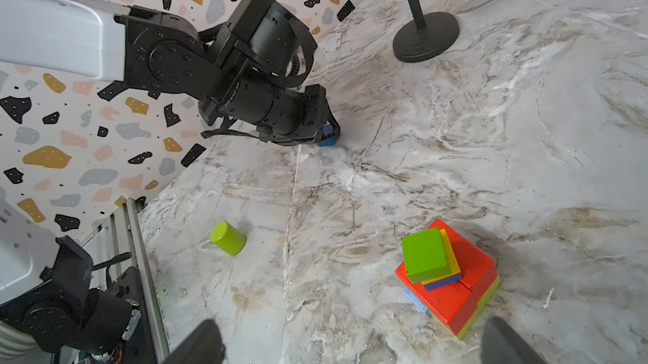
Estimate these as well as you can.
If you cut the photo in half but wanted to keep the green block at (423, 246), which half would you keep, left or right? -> Right
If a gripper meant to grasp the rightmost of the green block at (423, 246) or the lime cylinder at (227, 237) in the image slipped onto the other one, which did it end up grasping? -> The lime cylinder
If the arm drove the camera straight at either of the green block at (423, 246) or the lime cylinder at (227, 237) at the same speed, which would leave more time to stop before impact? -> The lime cylinder
